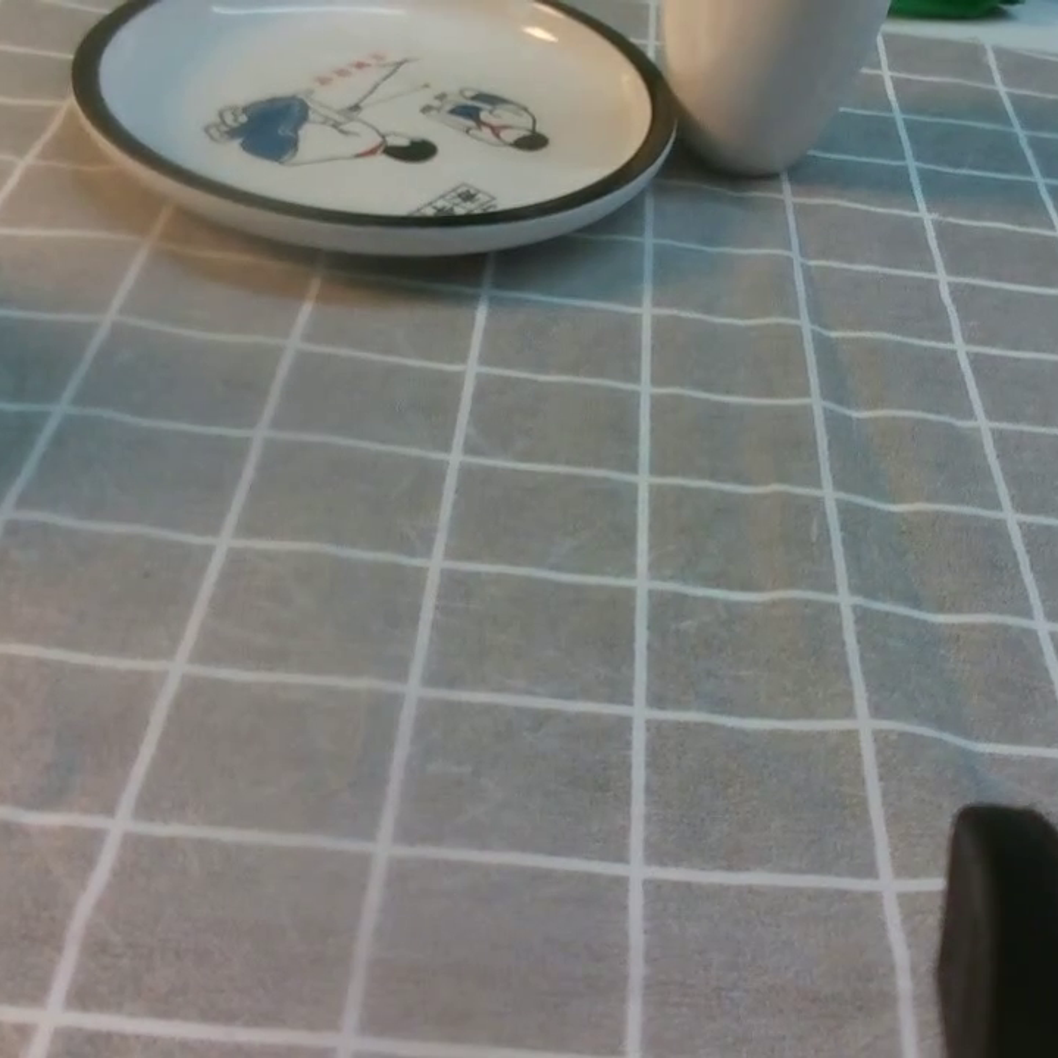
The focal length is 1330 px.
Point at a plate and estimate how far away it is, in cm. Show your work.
Position in the image: (365, 127)
Edge pixels: (88, 127), (675, 127)
Span in pixels = 675 - 88 = 587 px
Actual span ~ 18.1 cm
Distance from the camera = focal length * actual span / span in pixels = 1330 * 18.1 / 587 = 41.0 cm
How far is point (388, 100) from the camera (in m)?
0.462
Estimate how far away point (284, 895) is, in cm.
24.6
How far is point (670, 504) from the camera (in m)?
0.343
